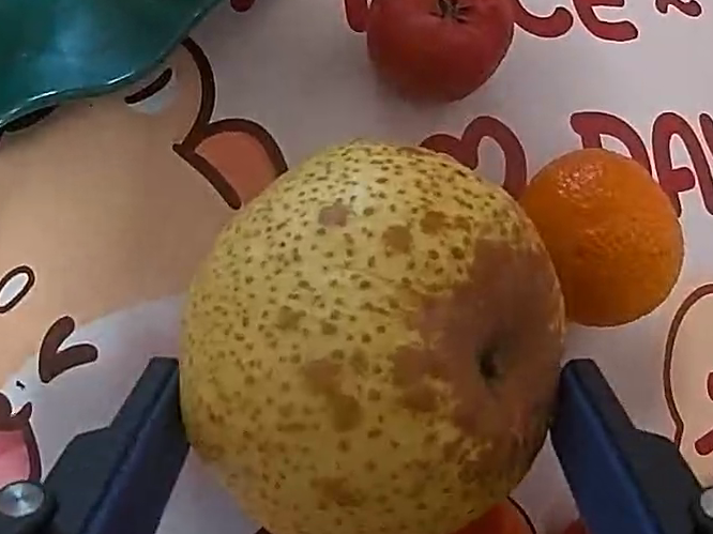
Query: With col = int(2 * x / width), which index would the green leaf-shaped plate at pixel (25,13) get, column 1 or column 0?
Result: column 0
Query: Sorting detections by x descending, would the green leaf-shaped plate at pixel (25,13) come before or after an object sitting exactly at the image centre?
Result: after
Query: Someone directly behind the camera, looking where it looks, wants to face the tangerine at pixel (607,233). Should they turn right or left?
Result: right
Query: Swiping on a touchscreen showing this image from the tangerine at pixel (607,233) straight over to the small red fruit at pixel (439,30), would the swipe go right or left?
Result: left
